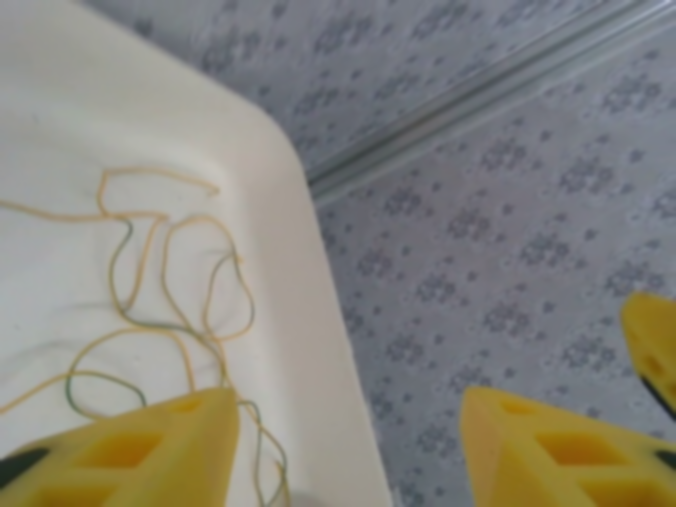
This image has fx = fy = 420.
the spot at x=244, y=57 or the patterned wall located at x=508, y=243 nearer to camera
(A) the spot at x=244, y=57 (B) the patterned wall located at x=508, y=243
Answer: A
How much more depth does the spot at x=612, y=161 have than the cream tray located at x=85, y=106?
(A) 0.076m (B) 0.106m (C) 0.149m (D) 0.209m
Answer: C
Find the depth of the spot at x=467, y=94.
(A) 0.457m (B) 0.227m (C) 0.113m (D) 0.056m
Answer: A
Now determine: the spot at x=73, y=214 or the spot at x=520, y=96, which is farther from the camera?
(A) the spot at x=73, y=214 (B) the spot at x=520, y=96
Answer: B
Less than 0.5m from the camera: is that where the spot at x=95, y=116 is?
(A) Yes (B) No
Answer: A
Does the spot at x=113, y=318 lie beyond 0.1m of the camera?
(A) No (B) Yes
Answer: B
